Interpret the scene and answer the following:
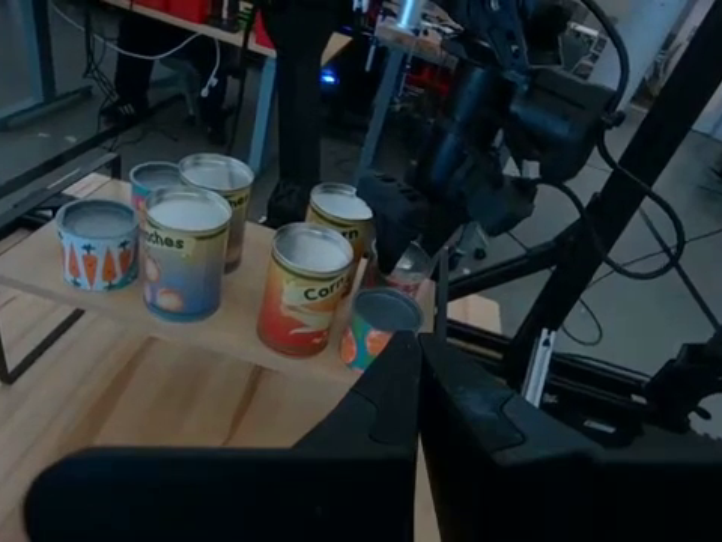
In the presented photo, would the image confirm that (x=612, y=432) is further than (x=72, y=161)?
No

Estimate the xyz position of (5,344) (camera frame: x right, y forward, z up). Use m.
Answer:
(-0.387, 0.539, -0.080)

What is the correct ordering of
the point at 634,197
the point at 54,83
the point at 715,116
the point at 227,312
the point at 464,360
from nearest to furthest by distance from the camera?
the point at 464,360 < the point at 227,312 < the point at 634,197 < the point at 54,83 < the point at 715,116

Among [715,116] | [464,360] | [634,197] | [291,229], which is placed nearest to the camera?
[464,360]

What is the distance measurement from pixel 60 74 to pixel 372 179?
315.3 centimetres

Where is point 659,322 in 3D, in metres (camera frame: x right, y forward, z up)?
(1.632, 2.585, -0.284)

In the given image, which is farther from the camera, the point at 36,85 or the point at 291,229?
the point at 36,85

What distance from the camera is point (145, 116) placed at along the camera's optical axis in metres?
2.836

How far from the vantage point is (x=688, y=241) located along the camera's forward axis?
3.609 metres

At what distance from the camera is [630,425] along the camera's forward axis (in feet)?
2.297

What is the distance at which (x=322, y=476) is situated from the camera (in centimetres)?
3.4

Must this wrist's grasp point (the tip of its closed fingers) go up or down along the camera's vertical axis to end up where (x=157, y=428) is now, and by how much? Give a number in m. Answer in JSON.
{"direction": "down", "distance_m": 0.142}

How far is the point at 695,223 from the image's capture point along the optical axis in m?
3.886

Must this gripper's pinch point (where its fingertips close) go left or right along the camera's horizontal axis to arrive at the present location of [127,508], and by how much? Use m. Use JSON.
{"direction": "left", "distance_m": 0.031}

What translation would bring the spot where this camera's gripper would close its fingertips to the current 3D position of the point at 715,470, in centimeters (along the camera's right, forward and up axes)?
(1.2, -7.5, 0.5)

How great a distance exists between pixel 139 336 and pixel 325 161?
8.374ft

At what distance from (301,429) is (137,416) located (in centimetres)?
17.2

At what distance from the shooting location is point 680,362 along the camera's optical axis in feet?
2.213

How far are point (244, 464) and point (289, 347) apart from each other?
1.295 feet

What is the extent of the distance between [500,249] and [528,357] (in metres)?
2.216

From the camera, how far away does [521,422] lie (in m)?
0.065

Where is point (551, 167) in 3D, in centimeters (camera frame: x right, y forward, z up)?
(14.9, 37.6, 8.1)

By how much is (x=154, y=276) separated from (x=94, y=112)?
9.635 feet

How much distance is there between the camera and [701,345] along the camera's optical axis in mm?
652

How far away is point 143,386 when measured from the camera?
0.542m

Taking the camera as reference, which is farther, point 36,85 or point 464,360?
point 36,85

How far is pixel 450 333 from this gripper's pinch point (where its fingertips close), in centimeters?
63.6
